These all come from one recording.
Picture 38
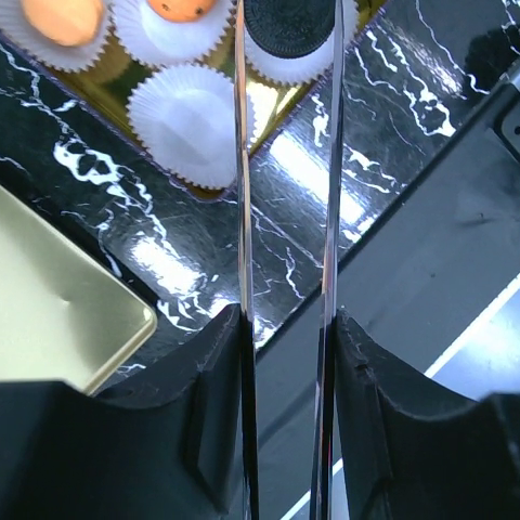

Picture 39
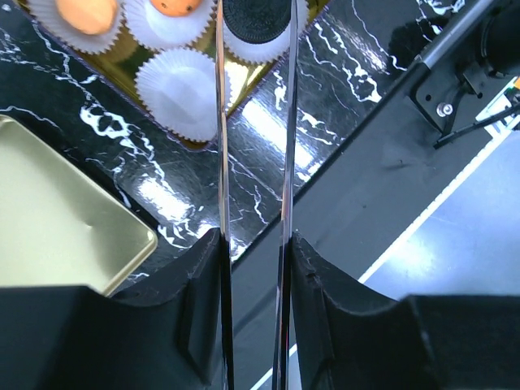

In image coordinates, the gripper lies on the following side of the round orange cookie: right.
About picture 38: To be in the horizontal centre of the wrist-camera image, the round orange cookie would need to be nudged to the right.
